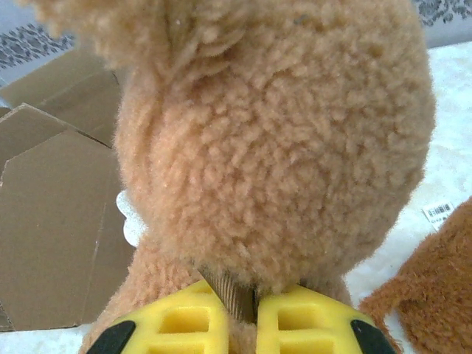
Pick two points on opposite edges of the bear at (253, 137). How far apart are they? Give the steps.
True size ≈ 7.9 cm
Edge pixels: (119, 162), (434, 105)
Size in pixels = sqrt((434 - 119)^2 + (162 - 105)^2) = 320 px
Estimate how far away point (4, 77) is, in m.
0.755
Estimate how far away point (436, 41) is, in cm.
50.6
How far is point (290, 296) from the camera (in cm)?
7.5
